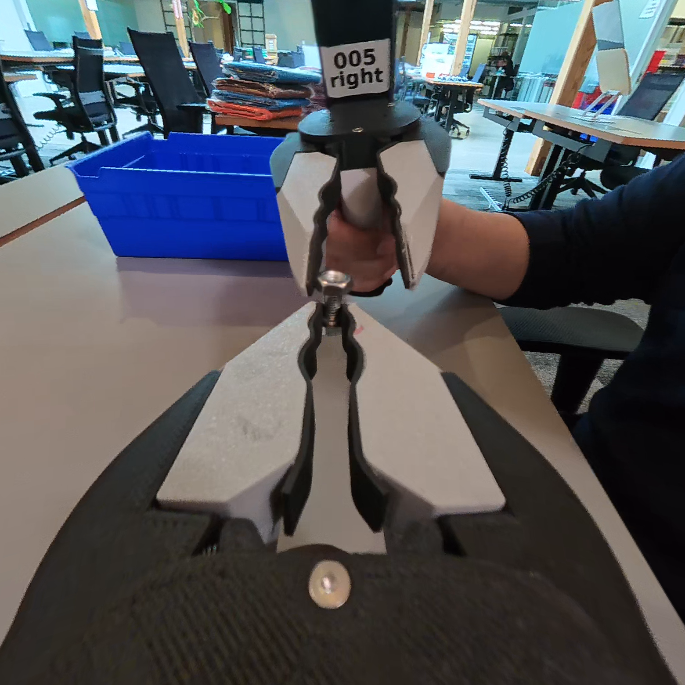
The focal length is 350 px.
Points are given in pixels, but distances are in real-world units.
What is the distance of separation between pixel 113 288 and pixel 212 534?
1.250 ft

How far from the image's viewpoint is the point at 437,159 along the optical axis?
0.173 metres

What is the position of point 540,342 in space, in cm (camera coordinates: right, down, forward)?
(24.4, -0.1, 44.4)

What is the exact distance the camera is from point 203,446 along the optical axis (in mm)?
74

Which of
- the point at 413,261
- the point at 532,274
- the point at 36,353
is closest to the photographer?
the point at 413,261

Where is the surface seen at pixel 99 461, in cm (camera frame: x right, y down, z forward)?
(-14.7, 7.1, 21.1)

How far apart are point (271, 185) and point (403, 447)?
0.349m

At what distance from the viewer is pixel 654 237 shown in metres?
0.312

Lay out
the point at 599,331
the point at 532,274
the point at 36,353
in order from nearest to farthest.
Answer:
the point at 36,353 < the point at 532,274 < the point at 599,331

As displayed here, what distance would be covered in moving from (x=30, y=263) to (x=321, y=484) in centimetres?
42.3

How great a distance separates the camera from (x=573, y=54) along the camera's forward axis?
3368 mm

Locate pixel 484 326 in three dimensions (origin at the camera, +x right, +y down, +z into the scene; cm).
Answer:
(13.8, -1.6, 34.9)

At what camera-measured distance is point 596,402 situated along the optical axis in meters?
0.365

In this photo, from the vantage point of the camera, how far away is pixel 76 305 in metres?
0.334

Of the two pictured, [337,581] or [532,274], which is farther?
[532,274]

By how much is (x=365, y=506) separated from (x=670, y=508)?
0.300m

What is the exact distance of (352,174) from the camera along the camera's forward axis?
0.710 feet

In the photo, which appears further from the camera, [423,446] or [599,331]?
[599,331]

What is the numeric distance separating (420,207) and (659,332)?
0.935 ft

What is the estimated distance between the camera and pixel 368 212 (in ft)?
0.733

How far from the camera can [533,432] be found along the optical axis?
0.253 m

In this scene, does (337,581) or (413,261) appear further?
(413,261)

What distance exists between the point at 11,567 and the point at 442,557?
220 mm
